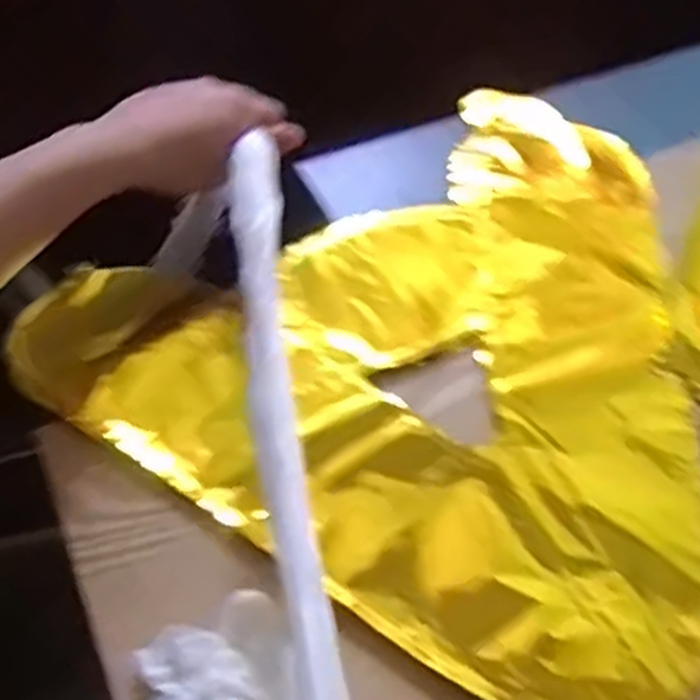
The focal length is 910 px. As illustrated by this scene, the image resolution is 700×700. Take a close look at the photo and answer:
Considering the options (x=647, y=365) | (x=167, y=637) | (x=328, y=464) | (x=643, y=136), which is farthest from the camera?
(x=643, y=136)

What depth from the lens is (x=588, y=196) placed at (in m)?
0.581

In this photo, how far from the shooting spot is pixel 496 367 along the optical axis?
0.500 meters

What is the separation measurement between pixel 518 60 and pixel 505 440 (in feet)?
2.758

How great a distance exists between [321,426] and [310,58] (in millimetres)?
746

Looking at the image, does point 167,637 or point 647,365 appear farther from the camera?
point 647,365

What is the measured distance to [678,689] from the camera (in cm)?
40.5

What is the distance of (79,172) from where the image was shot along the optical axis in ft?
1.458

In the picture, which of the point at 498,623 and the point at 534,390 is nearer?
the point at 498,623

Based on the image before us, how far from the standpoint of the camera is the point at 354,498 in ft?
1.462

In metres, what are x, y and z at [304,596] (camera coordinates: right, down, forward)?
(-0.018, 0.094, 0.361)

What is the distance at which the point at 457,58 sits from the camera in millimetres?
1170

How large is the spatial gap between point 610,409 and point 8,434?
24.21 inches

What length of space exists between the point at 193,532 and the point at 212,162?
0.196 metres

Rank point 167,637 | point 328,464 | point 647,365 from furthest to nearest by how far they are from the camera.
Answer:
point 647,365 → point 328,464 → point 167,637

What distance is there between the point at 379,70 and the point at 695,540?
0.837 m

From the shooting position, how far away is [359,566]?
1.402ft

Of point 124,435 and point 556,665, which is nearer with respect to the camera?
point 556,665

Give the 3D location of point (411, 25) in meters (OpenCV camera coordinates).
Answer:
(0.078, -0.408, 1.116)

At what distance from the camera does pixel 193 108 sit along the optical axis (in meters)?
0.484

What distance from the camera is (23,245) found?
437 mm

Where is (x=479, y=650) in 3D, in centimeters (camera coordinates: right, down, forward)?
(5.5, 12.8, 41.1)

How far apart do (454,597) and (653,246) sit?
25.4 cm
